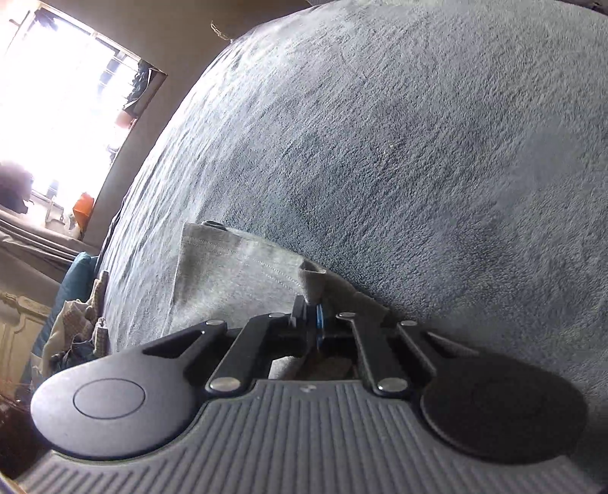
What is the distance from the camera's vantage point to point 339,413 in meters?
0.052

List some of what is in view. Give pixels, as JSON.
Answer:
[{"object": "grey garment", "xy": [228, 274]}, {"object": "bright window", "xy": [57, 95]}, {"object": "blanket", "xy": [418, 152]}]

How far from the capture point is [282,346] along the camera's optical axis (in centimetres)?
9.1

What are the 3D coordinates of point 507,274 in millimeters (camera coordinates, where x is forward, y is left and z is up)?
(93, -79, -9)

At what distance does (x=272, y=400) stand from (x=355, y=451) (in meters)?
0.022

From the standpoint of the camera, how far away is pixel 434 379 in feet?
0.190

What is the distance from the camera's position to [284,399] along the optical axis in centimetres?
5.6

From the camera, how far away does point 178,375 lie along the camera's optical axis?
0.195 ft

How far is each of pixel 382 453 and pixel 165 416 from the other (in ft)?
0.145

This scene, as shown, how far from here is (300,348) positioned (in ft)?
0.310

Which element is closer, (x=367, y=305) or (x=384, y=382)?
(x=384, y=382)

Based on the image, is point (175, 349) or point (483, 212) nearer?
point (175, 349)

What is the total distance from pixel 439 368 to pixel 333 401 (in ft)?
0.092

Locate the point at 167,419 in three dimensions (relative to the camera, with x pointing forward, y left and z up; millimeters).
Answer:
(46, 30, -35)

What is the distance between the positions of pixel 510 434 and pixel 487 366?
2.2cm

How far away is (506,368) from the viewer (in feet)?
0.184

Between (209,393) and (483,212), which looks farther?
(483,212)

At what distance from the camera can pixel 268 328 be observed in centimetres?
8.9
